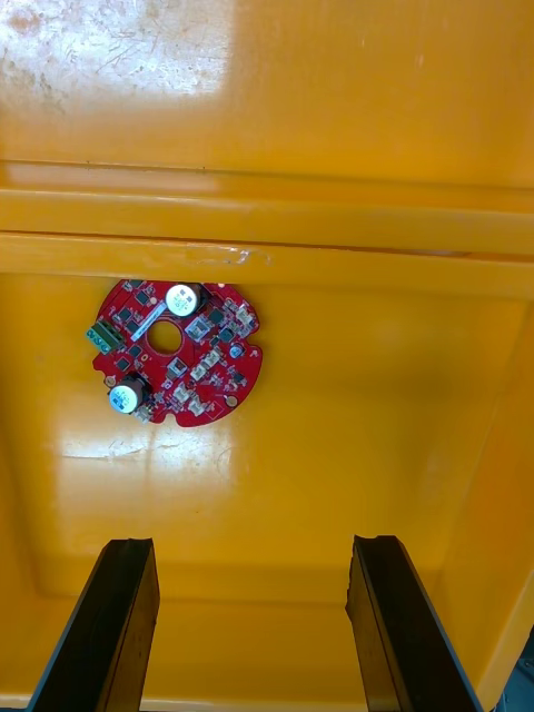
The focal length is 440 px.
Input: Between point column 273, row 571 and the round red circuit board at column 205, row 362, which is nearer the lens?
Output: The round red circuit board at column 205, row 362.
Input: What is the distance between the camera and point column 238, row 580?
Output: 320 mm.
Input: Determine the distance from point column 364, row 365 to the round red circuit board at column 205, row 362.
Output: 91 mm.
